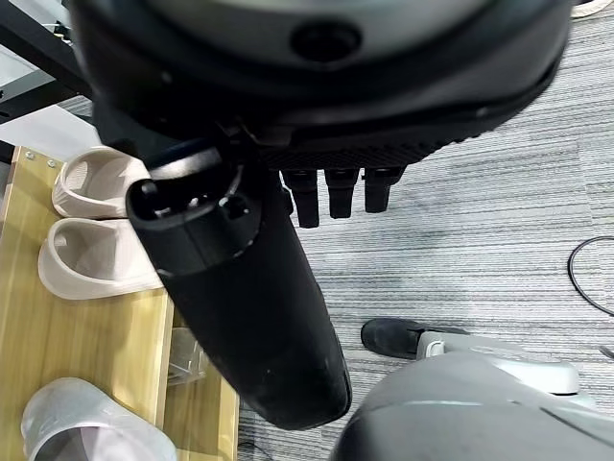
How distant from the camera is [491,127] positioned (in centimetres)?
6.2

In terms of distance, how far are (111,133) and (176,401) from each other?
22.75 inches

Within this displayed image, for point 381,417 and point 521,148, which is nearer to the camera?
point 381,417

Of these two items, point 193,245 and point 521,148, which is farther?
point 521,148

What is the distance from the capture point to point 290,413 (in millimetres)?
105

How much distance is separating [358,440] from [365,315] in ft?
1.610

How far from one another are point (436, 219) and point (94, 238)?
0.554 m

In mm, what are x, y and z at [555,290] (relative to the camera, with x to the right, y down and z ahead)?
(428, 90, 497)

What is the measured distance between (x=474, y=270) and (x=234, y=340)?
0.552 metres

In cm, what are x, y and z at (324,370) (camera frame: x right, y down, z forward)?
(0.7, 4.8, 10.5)

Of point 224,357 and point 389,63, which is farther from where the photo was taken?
point 224,357

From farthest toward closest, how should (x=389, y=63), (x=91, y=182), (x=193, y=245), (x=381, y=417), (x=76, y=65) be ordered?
(x=91, y=182), (x=76, y=65), (x=381, y=417), (x=193, y=245), (x=389, y=63)

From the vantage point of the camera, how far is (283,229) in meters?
0.086

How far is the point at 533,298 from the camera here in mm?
502

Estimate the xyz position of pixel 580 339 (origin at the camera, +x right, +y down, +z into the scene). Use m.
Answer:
(0.452, 0.167, 0.474)

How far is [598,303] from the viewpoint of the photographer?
47.7 centimetres

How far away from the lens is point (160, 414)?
13.62 inches

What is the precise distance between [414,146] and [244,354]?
7.6cm

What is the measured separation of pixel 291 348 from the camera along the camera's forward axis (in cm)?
9.5

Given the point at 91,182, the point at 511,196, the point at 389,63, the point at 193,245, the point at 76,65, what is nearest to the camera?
the point at 389,63

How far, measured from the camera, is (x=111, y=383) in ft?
1.175

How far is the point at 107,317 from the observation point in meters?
0.378

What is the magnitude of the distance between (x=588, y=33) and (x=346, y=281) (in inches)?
27.41
